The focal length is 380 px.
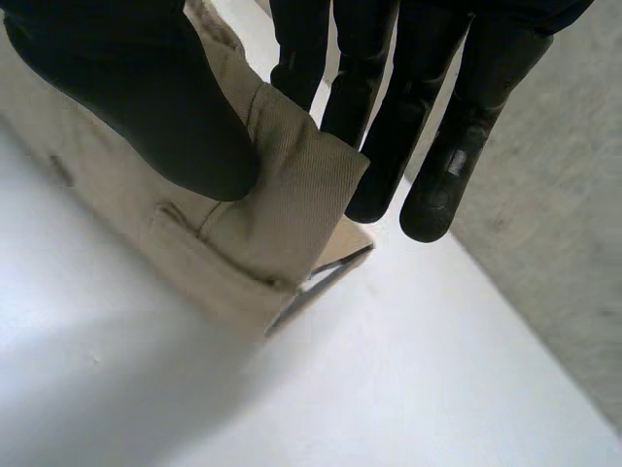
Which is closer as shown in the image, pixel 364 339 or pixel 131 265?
pixel 131 265

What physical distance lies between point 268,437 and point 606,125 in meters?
0.62

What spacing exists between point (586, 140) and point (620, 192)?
3.45 inches

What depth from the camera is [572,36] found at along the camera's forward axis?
55.4cm

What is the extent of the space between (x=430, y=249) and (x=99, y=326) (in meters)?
0.48

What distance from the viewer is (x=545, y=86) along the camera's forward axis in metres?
0.58

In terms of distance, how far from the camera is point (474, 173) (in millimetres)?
658

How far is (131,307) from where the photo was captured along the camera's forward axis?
0.750 ft

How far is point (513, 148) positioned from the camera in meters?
0.62

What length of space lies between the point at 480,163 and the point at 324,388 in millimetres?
519

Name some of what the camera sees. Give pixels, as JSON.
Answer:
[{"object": "shorts", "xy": [283, 204]}]

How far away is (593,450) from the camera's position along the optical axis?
0.50m

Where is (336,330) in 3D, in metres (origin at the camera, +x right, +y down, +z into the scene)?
(0.025, 0.085, 0.326)

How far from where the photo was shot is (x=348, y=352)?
31.9 centimetres

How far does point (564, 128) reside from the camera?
0.57 metres

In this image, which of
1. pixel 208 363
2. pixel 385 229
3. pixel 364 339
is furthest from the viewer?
pixel 385 229

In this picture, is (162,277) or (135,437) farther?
(162,277)

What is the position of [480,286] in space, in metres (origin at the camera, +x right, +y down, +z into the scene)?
(0.280, 0.091, 0.618)
